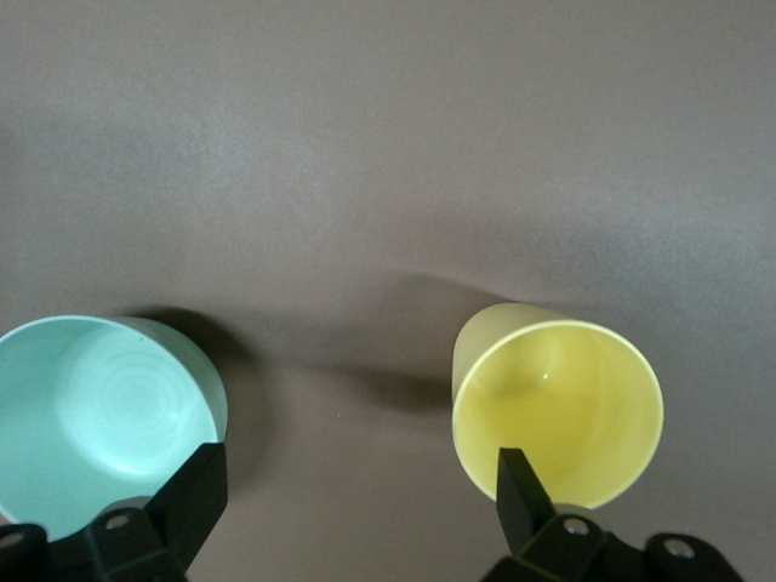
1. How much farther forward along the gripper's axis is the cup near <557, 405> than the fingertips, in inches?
Approx. 3 in.
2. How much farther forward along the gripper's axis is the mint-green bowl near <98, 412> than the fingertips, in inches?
Approx. 4 in.
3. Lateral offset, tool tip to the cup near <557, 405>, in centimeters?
9 cm right.
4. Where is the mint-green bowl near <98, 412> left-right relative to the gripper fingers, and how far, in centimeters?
15 cm left.
